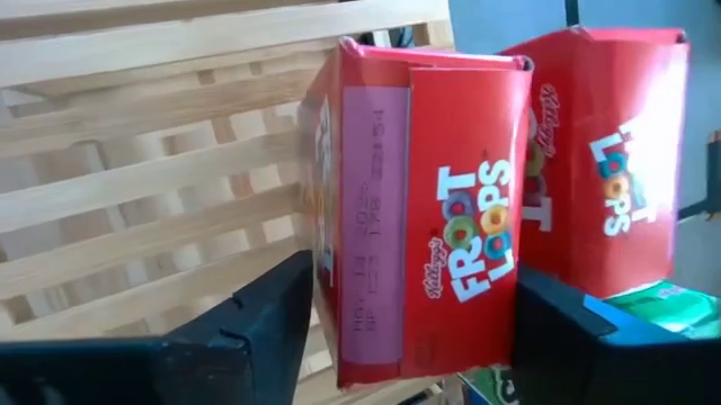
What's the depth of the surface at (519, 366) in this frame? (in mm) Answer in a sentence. The estimated depth of the surface at (519, 366) from the camera is 83 mm.
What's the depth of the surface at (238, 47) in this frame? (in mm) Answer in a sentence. The estimated depth of the surface at (238, 47) from the camera is 168 mm.
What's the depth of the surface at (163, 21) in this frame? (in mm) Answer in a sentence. The estimated depth of the surface at (163, 21) from the camera is 156 mm.
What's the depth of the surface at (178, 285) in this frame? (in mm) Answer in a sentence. The estimated depth of the surface at (178, 285) from the camera is 172 mm.
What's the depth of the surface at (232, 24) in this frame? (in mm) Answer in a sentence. The estimated depth of the surface at (232, 24) from the camera is 166 mm.
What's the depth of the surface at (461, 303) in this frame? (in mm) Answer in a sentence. The estimated depth of the surface at (461, 303) from the camera is 80 mm.
